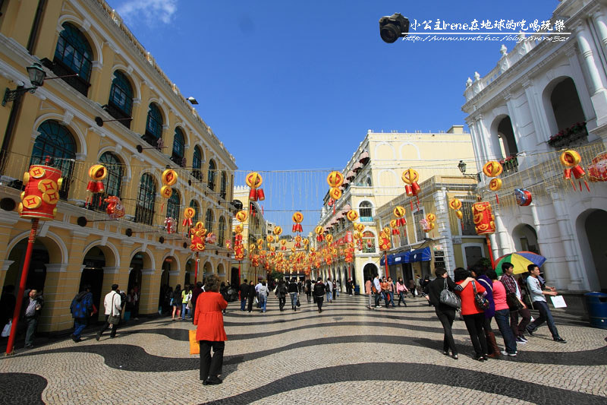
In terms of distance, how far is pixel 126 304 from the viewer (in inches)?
488

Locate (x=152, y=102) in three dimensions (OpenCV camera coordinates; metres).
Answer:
(-8.44, -5.62, 15.95)

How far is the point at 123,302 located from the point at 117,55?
10.9m

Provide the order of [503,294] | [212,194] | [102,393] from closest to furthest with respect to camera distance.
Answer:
[102,393], [503,294], [212,194]

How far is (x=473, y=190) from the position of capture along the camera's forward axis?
66.4ft

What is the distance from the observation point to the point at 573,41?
39.6 feet

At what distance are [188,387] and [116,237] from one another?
9965 millimetres

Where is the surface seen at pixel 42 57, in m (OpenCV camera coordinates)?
(-8.47, -4.71, 9.24)

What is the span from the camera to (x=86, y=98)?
35.1 feet

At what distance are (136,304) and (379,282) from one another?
12.6 meters

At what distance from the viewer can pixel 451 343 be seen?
5.41 meters

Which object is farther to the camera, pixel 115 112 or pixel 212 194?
pixel 212 194

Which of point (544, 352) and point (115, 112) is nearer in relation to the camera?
point (544, 352)

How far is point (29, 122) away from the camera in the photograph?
346 inches

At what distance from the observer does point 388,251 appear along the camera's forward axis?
92.7ft

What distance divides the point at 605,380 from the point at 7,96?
14.6m

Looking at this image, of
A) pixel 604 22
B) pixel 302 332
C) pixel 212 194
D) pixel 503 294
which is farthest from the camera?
pixel 212 194

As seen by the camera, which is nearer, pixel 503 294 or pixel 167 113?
pixel 503 294

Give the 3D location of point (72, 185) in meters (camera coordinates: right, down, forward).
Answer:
(-8.36, -0.63, 10.29)

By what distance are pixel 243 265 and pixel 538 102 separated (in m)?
31.6

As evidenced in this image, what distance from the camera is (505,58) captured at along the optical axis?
611 inches

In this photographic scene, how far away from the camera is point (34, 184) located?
23.3 ft

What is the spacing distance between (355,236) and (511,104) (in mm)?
15134
